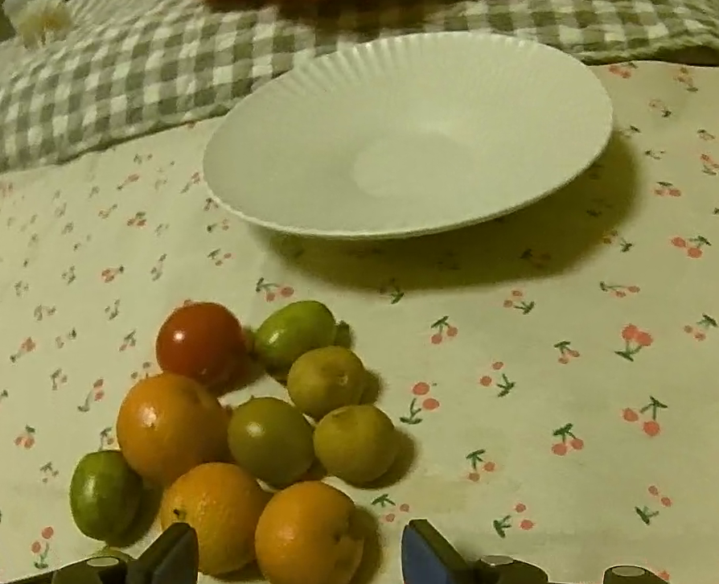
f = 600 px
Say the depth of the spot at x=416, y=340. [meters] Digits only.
0.235
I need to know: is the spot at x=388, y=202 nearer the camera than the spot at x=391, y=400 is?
Nope.
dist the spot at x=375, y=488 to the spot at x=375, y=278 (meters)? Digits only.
0.103
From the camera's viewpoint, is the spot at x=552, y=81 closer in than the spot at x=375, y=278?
Nope.
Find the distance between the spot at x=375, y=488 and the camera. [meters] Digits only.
0.193
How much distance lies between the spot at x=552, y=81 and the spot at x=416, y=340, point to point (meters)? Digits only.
0.177
